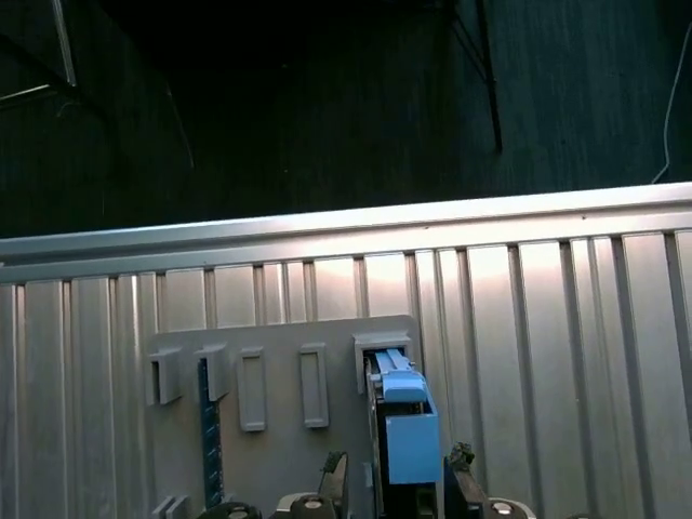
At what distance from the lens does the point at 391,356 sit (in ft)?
0.89

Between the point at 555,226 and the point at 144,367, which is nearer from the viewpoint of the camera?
the point at 144,367

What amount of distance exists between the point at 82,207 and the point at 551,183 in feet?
4.14

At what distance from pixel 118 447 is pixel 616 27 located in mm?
1451

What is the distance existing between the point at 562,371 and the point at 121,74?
1.30m

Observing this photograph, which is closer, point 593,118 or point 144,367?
point 144,367

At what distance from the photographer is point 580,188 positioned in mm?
1117

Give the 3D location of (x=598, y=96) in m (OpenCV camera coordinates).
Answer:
(0.677, -0.447, 1.132)

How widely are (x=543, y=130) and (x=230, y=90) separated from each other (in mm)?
845

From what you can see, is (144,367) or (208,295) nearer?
(144,367)

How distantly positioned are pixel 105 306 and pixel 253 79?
3.226ft

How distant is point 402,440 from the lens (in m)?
0.17

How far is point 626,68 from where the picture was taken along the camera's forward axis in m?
1.14

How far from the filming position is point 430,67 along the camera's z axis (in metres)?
1.14

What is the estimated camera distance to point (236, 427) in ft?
1.04

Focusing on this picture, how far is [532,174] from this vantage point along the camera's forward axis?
3.677 feet

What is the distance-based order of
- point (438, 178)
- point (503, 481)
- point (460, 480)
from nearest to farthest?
point (460, 480) < point (503, 481) < point (438, 178)

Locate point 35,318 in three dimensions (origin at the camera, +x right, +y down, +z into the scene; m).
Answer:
(-0.243, 0.043, 0.331)

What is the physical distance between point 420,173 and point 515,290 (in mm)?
843

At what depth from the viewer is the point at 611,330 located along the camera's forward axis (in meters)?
0.32

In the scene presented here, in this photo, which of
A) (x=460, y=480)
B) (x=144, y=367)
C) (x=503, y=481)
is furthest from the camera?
(x=503, y=481)

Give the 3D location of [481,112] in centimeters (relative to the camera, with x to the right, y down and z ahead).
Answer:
(36.2, -40.1, 113.2)

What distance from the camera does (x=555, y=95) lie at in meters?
1.13
